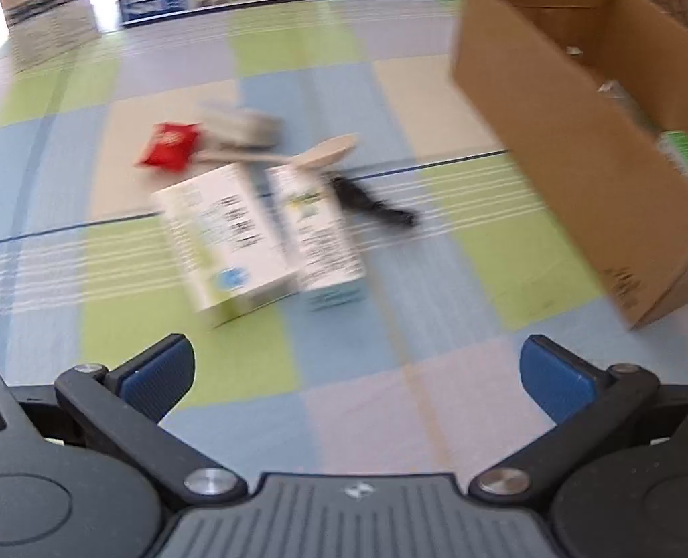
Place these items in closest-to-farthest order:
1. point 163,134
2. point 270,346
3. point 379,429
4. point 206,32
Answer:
point 379,429
point 270,346
point 163,134
point 206,32

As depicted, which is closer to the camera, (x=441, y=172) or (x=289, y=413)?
(x=289, y=413)

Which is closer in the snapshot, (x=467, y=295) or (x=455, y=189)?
(x=467, y=295)

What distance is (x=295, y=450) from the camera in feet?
0.95

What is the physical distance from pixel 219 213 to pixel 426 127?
223 millimetres

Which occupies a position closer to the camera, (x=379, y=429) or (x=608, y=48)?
(x=379, y=429)

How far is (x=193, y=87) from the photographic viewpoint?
1.603 ft

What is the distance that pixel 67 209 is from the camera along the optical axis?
389 millimetres

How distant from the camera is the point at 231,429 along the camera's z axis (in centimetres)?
29.5

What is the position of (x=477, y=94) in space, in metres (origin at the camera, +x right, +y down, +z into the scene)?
(0.134, -0.182, 0.463)

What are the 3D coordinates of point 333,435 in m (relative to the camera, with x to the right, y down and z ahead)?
(-0.007, 0.096, 0.295)

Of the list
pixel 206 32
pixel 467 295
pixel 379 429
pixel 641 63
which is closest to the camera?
pixel 379 429

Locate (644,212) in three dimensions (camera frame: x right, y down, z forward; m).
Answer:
(0.201, -0.040, 0.290)

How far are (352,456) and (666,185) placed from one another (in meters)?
0.26

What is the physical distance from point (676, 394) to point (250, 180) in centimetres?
37.9

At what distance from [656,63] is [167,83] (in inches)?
21.50

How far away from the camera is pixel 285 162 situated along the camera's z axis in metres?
0.40

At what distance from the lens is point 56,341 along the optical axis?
0.32 metres

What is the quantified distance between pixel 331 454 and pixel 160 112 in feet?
1.22

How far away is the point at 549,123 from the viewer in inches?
14.35

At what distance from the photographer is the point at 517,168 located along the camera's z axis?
0.43 m

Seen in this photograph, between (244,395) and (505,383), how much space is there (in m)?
0.17

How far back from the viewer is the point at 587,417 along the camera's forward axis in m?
0.08
